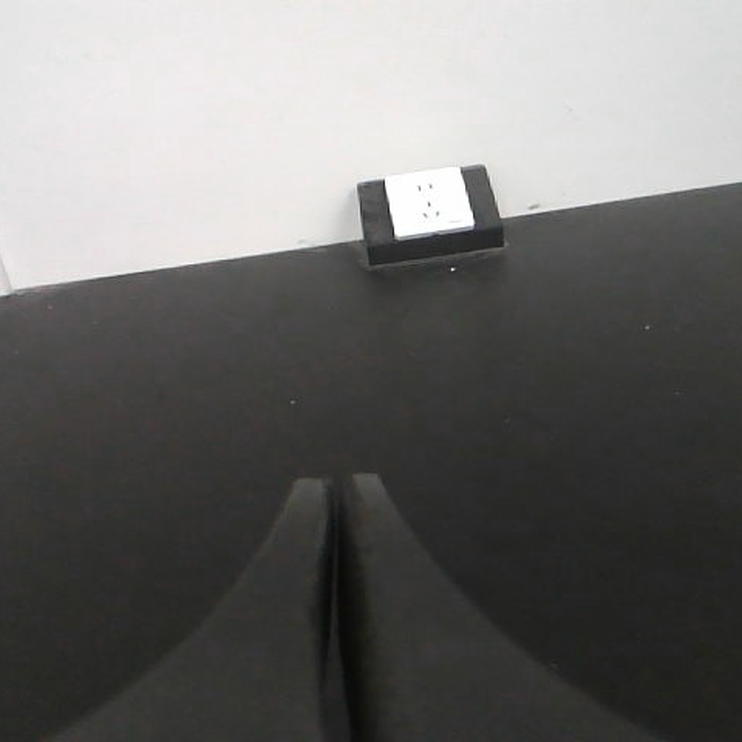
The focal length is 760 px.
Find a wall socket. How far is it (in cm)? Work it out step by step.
Position in the image: (430, 200)
Opposite edges: (389, 208), (469, 197)
Size in the image = √((469 - 389)² + (208 - 197)²) = 81 px
True size ≈ 8.7 cm
Distance from the camera = focal length × true size / size in the image = 760 × 8.7 / 81 = 81.6 cm
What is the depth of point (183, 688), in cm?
6.5
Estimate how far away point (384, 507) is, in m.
0.104
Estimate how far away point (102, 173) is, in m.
0.850
